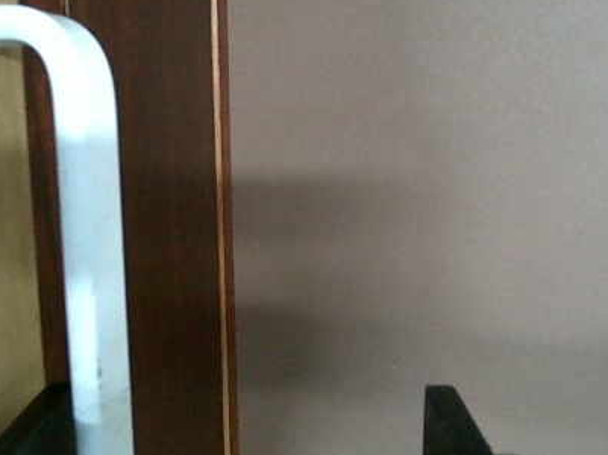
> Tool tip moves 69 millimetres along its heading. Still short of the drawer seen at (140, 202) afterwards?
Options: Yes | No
No
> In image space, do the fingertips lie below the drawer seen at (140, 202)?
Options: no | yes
yes
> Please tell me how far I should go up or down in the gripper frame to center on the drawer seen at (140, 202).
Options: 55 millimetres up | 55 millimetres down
55 millimetres up
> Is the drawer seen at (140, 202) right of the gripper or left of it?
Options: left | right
left
